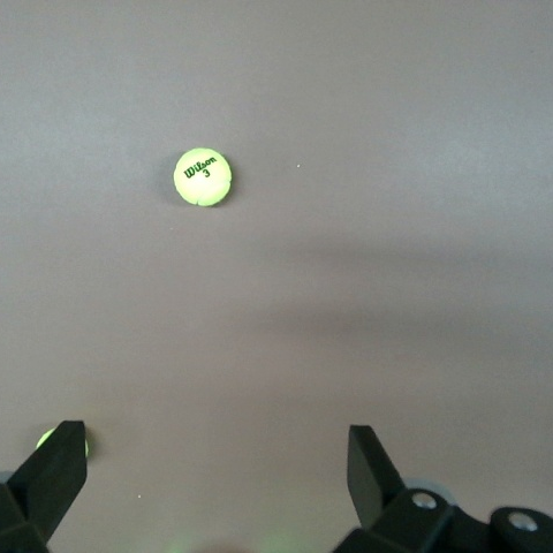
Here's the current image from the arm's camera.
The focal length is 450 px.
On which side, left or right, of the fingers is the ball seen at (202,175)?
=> My answer: left.
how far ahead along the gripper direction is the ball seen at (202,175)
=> It's 14.4in.
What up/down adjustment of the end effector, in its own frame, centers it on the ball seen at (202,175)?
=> It's 6.0in up in the gripper's frame.
